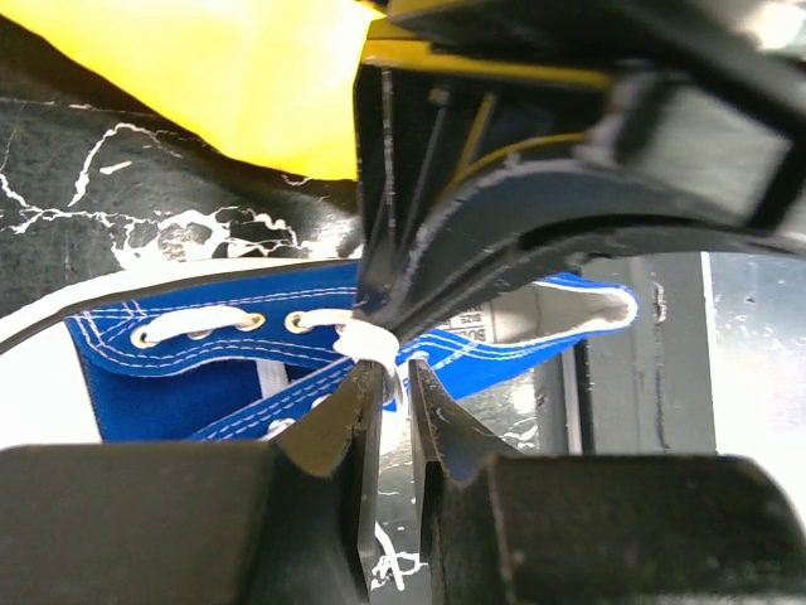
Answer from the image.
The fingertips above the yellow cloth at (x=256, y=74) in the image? no
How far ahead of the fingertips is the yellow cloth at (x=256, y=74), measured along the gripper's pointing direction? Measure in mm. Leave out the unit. 111
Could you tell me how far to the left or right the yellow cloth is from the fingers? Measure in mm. left by 57
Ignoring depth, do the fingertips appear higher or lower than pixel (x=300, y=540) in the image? higher
